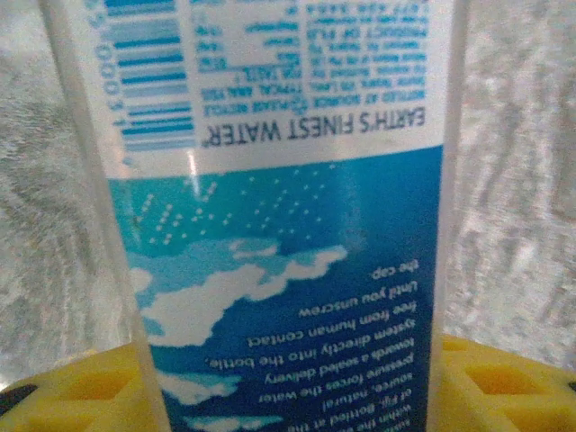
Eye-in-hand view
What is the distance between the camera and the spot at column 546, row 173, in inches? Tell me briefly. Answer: That's 7.4 inches.
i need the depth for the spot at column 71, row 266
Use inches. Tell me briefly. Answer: About 4.2 inches.
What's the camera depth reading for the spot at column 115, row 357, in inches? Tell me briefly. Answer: Somewhere near 2.9 inches.
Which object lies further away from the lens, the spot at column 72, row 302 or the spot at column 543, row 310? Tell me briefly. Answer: The spot at column 543, row 310 is further away.
